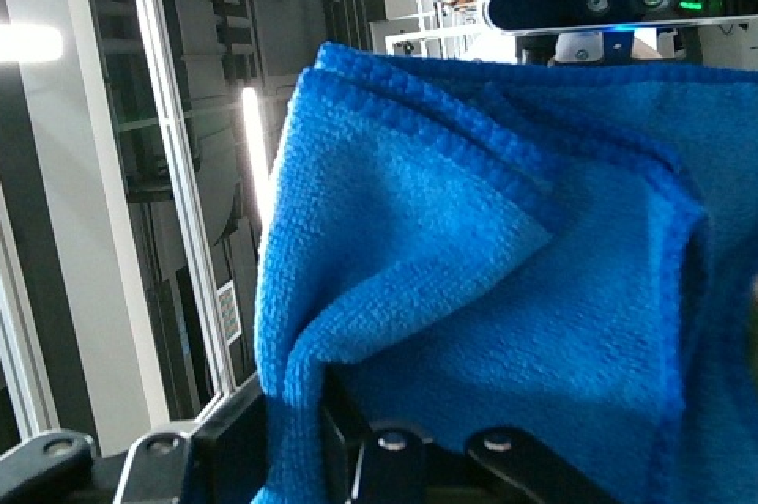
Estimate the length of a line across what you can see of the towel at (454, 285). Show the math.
Actual size ~ 11.1 cm
Edges: (260, 285), (750, 285)
Size in pixels = 750 - 260 = 490 px
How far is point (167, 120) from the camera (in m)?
1.339
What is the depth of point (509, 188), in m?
0.122
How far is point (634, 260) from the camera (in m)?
0.129
